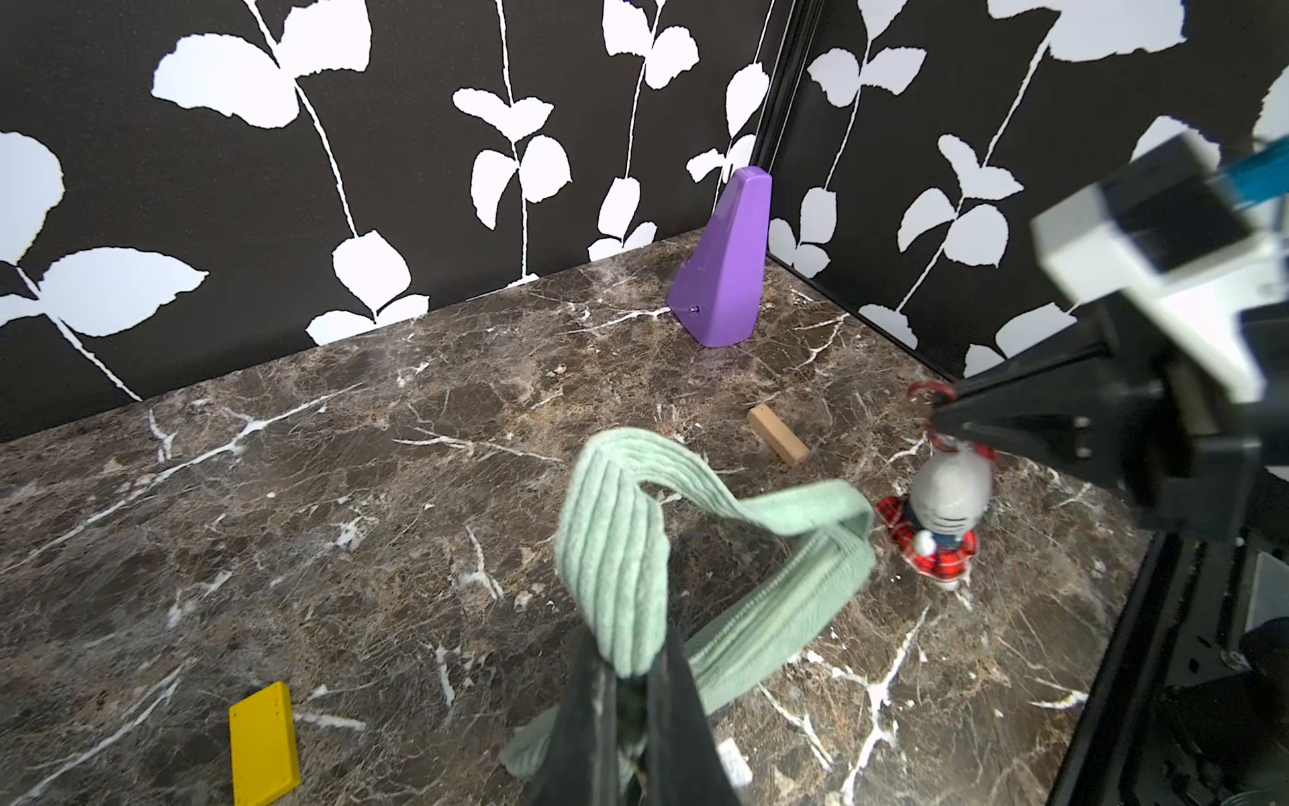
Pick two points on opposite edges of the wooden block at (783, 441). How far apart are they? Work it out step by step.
Physical size ~ 7.6 cm
Edge pixels: (752, 409), (801, 460)
Size in pixels = sqrt((801 - 752)**2 + (460 - 409)**2) = 71 px
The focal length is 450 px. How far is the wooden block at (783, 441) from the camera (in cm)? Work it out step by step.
Distance from the camera = focal length * physical size / size in pixels = 450 * 7.6 / 71 = 48.2 cm
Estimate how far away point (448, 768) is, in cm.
29.5
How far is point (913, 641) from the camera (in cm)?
38.8
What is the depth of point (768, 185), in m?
0.512
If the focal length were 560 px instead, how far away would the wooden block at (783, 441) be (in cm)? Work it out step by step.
Distance from the camera = focal length * physical size / size in pixels = 560 * 7.6 / 71 = 59.9 cm
